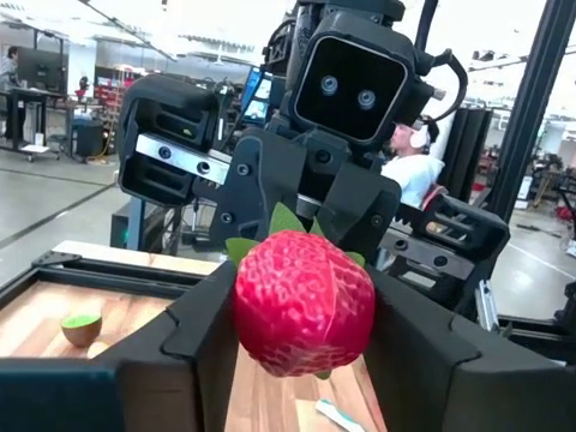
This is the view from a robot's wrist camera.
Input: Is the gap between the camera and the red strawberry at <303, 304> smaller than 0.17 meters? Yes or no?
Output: Yes.
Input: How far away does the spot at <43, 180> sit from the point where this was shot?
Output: I'd say 4.327 meters.
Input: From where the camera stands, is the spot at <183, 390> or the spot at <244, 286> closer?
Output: That would be the spot at <183, 390>.
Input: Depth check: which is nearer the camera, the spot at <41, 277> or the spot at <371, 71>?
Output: The spot at <371, 71> sits closer.
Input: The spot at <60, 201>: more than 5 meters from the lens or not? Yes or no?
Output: No.
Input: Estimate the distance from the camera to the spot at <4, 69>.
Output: I'd estimate 4.844 meters.
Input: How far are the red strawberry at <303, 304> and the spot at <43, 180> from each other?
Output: Around 5.138 meters.
